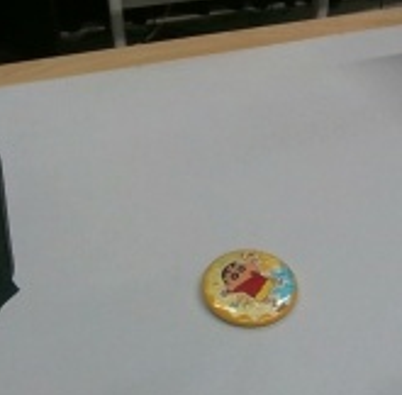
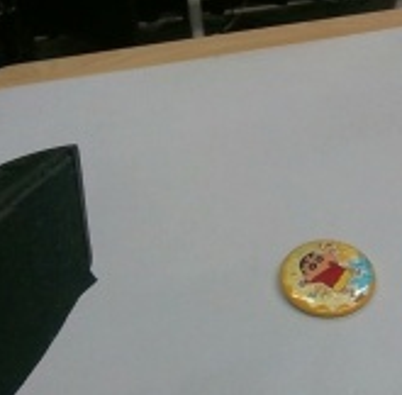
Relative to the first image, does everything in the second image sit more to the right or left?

right

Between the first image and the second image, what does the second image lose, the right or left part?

right

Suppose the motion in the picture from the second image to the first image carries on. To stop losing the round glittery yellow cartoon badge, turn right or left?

left

